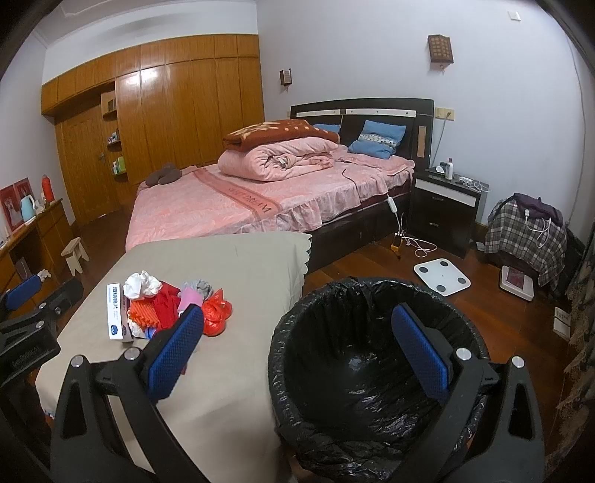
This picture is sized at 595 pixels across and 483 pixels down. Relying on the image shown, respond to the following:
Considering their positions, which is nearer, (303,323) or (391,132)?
(303,323)

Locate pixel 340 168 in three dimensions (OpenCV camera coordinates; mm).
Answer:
(292, -522, 1491)

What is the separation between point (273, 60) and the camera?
256.1 centimetres

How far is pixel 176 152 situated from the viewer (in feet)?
9.096

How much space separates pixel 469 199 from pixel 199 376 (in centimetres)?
149.1

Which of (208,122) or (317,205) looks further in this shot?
(208,122)

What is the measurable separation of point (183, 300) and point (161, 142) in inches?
126.47

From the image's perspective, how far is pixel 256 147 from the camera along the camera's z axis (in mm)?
1216

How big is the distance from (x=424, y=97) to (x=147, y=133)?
129.78 inches

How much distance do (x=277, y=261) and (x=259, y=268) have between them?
48 mm

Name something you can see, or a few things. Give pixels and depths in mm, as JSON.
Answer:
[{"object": "white scale", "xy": [442, 277], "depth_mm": 1095}, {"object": "black-lined trash bin", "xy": [372, 370], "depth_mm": 392}]

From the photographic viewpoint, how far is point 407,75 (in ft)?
4.364

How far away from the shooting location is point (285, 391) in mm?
229

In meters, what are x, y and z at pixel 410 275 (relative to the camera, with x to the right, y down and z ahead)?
(0.633, 0.179, 1.172)

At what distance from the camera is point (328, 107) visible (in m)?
2.143

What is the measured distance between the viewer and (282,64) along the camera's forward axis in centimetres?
247.4

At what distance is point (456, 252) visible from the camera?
1275 millimetres
